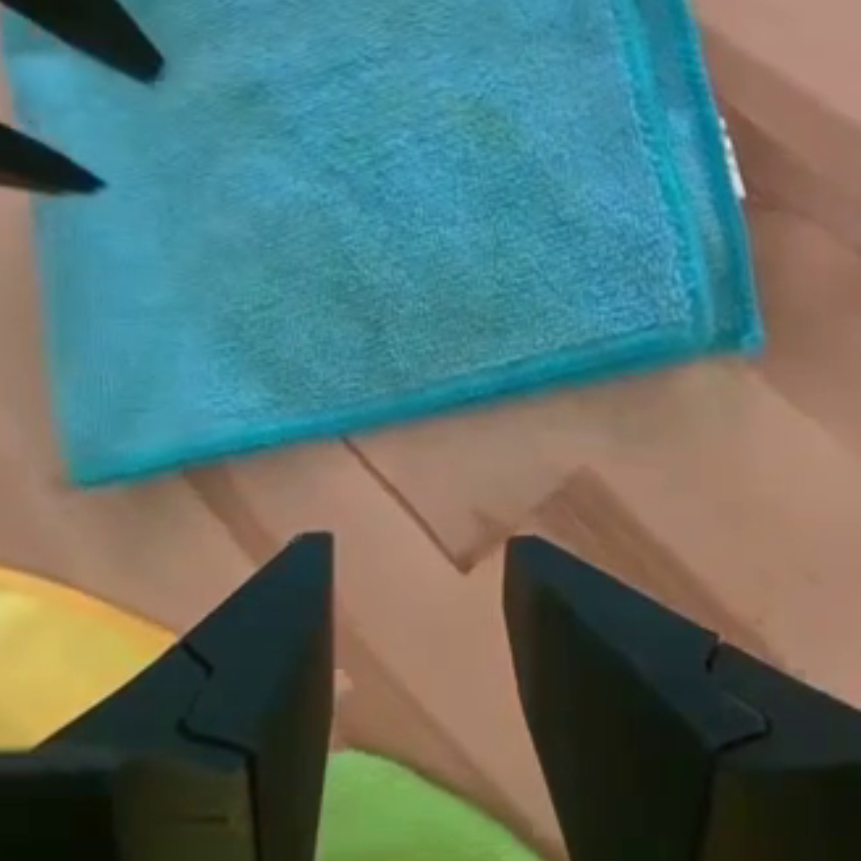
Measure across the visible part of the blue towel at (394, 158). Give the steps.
True span ≈ 20.1 cm
Edges: (38, 232), (706, 94)
Span in the image = √((706 − 38)² + (232 − 94)²) = 682 px
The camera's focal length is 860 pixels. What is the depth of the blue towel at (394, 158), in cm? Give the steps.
Depth = focal length × true span ÷ span in the image = 860 × 20.1 ÷ 682 = 25.3 cm
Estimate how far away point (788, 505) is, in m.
0.201
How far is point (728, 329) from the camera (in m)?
0.205
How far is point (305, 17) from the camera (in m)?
0.249
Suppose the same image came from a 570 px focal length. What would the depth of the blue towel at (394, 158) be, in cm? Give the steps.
Depth = focal length × true span ÷ span in the image = 570 × 20.1 ÷ 682 = 16.8 cm
